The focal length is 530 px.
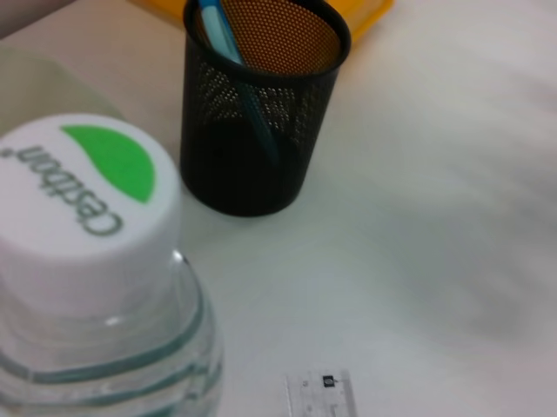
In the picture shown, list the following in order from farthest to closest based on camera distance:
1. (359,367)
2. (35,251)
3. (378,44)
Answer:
(378,44) → (359,367) → (35,251)

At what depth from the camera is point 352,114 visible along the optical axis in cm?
39.4

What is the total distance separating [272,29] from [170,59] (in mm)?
123

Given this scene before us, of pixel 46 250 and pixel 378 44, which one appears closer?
pixel 46 250

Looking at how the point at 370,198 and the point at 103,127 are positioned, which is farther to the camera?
the point at 370,198

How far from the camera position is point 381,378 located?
10.43 inches

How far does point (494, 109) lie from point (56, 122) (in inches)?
16.03

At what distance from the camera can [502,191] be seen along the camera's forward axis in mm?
369

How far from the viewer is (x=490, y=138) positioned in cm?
40.4

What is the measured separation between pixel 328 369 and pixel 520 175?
0.218 m

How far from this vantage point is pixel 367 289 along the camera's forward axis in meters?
0.297

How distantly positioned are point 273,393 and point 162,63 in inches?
9.98

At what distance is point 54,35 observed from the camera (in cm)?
39.0

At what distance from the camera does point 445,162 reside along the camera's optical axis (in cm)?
37.7

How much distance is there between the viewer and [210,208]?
1.029 ft

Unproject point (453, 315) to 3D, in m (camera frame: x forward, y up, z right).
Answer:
(0.296, -0.058, 0.100)

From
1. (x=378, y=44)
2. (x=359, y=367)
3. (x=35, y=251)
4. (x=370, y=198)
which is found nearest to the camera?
(x=35, y=251)

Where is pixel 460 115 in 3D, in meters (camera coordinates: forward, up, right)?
(0.417, 0.075, 0.147)

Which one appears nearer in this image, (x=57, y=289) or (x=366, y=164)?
(x=57, y=289)

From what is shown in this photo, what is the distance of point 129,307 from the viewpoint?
94 mm

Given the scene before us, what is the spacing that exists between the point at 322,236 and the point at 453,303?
83mm

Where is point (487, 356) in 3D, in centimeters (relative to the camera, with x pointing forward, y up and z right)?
(28.3, -7.7, 11.4)

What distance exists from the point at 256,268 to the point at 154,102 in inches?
5.78
